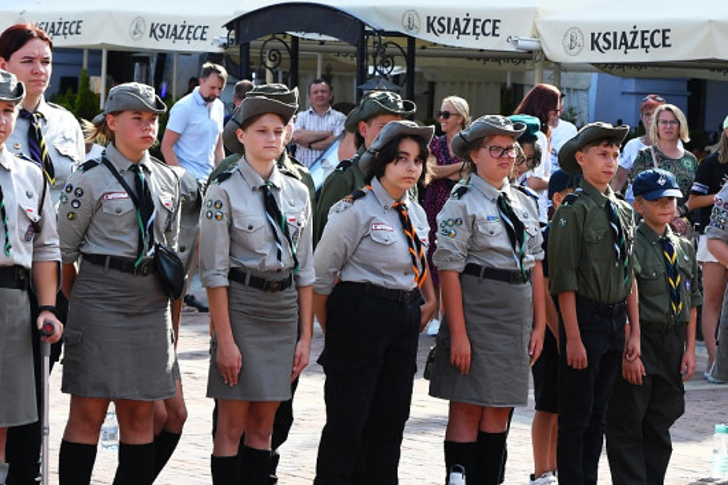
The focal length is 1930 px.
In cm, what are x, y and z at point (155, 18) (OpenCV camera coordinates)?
(-206, -222, 1908)

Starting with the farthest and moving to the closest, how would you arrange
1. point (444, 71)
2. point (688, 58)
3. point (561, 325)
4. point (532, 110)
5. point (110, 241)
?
point (444, 71)
point (688, 58)
point (532, 110)
point (561, 325)
point (110, 241)

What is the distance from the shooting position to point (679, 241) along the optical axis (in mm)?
9074

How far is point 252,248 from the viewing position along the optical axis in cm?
749

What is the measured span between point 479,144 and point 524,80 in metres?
17.4

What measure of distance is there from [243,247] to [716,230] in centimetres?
299

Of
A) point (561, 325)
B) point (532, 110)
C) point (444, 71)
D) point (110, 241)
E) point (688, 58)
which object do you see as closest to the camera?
point (110, 241)

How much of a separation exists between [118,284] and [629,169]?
22.2 feet

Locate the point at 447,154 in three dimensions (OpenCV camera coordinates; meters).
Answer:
(0.58, -0.61, 13.32)

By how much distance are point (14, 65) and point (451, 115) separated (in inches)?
191

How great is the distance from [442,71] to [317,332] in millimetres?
10399

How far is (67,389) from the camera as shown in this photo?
23.8 feet

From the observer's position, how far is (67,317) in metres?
7.35

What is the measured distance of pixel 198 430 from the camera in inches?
415

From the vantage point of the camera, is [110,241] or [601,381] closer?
[110,241]

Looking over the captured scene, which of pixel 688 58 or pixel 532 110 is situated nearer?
pixel 532 110

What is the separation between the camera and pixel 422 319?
26.7 feet

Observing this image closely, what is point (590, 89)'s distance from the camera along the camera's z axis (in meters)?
23.5

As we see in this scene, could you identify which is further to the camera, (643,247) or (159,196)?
(643,247)

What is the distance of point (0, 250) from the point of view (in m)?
6.78

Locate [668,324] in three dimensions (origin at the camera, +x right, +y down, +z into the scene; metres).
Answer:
(1.41, 0.38, 8.95)

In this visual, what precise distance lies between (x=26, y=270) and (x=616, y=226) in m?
2.79

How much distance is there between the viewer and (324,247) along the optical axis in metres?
7.85
